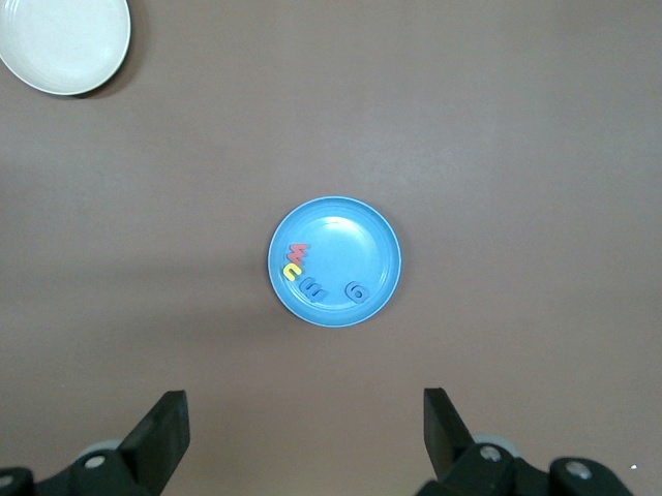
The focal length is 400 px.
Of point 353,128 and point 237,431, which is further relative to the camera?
point 237,431

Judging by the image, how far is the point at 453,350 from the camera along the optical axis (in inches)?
25.00

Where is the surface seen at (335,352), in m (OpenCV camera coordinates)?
(0.004, 0.164, 0.635)

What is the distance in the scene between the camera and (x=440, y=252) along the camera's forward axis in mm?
617

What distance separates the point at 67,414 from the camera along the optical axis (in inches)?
25.43

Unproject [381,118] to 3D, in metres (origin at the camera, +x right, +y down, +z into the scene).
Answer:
(0.071, -0.196, 0.596)

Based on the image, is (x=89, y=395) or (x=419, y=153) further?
(x=89, y=395)

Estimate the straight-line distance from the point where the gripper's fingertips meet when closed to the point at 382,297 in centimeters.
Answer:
45.1

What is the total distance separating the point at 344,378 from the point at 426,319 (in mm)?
160

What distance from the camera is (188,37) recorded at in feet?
1.91

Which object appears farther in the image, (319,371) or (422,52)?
(319,371)

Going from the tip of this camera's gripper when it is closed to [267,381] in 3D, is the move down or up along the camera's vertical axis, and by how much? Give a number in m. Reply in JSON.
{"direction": "down", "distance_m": 0.152}

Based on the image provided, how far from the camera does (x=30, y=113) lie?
593mm

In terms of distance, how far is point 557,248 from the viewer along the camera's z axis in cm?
61.7

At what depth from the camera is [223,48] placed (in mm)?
584

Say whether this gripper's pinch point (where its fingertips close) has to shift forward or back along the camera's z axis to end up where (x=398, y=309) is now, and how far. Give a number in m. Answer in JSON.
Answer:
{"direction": "forward", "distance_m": 0.463}

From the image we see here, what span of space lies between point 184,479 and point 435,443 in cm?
67.6

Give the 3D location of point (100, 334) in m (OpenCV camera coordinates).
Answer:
(-0.369, 0.135, 0.631)

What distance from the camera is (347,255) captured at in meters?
0.61

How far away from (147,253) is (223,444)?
0.33 meters

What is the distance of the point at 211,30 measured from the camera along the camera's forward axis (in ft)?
1.91

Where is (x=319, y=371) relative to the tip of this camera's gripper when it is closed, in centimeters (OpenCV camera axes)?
(-1.2, 13.5, 47.4)

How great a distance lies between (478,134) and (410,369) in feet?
1.24

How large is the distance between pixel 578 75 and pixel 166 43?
0.61 m

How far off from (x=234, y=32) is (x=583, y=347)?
2.382ft
